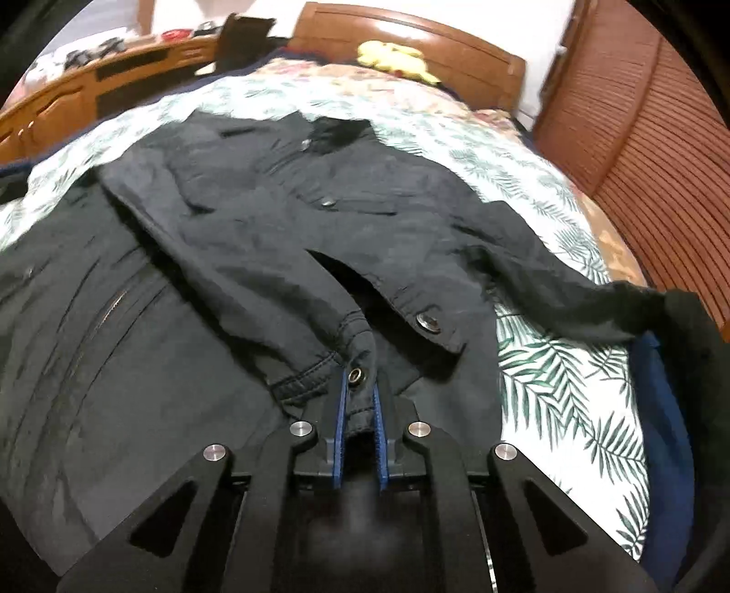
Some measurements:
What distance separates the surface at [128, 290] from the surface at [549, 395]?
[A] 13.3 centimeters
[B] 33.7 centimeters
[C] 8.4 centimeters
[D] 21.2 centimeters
B
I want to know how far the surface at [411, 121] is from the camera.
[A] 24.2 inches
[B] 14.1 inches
A
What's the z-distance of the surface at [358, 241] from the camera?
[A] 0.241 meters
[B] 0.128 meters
A
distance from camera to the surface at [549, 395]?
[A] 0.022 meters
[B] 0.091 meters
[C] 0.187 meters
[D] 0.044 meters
C
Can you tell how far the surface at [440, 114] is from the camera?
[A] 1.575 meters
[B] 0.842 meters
B
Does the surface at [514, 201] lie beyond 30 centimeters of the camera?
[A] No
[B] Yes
B
